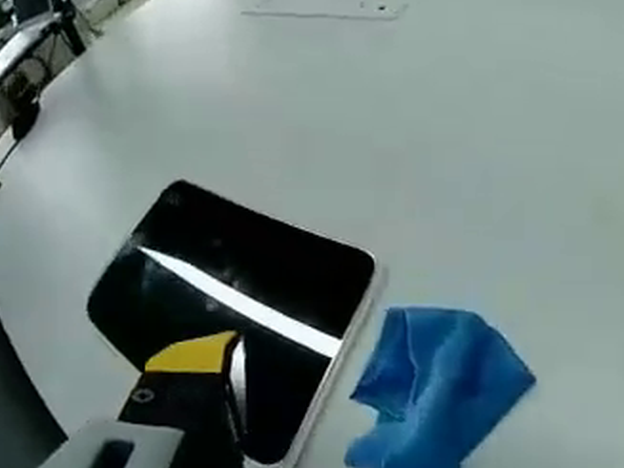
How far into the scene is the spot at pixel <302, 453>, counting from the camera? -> Roughly 0.213 metres
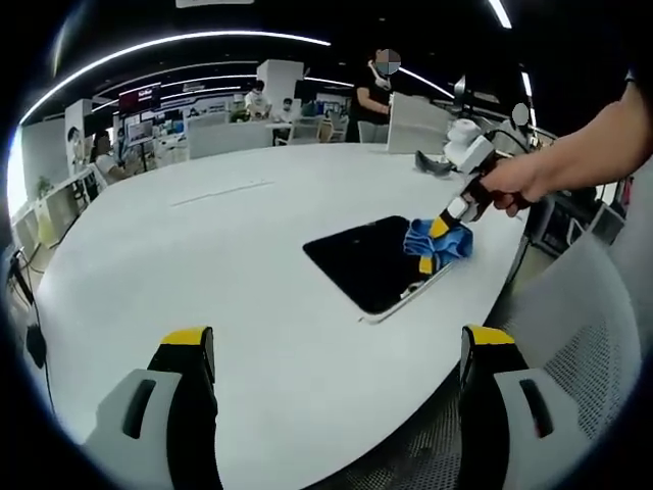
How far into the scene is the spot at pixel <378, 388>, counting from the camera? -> Roughly 0.167 metres
